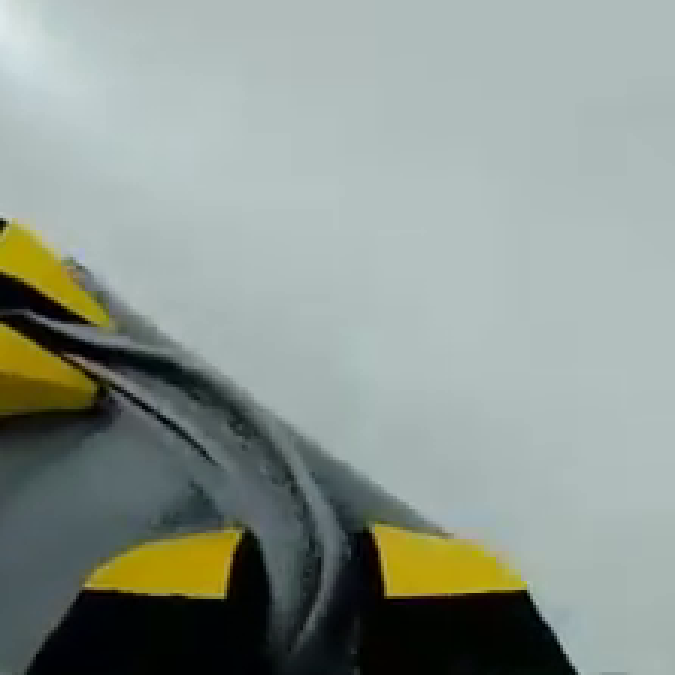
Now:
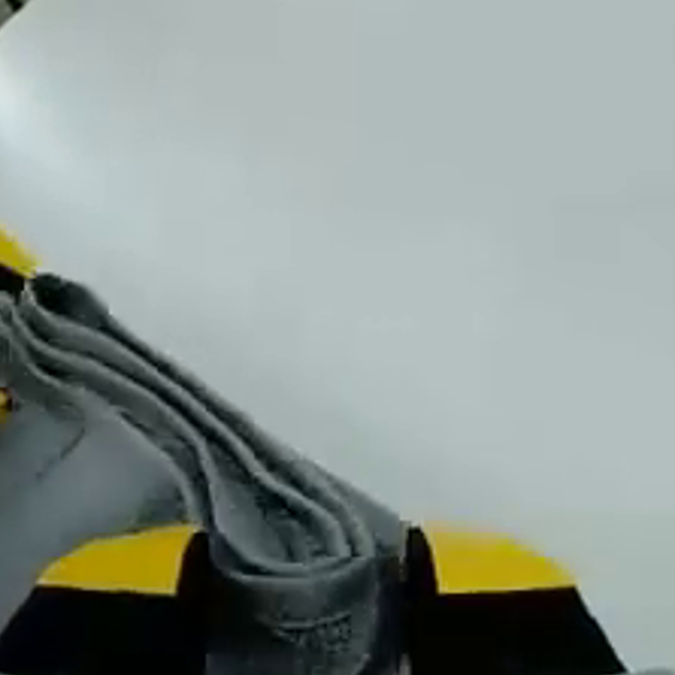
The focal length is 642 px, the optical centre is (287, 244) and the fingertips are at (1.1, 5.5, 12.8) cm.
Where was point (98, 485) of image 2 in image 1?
[116, 479]
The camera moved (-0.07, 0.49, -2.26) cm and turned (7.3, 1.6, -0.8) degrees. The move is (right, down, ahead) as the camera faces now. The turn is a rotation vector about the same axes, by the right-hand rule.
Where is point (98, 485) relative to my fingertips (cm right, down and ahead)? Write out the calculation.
Match in image 1: (116, 479)
Lens distortion: too large to triangulate
Depth by eye ≈ 16.3 cm
Right of the camera ≈ -5.2 cm
Down from the camera ≈ 6.7 cm
Offset = (right, down, depth) - fingertips = (-5.2, 6.7, 16.3) - (1.1, 5.5, 12.8) = (-6.3, 1.2, 3.5) cm
Between the fingers? no
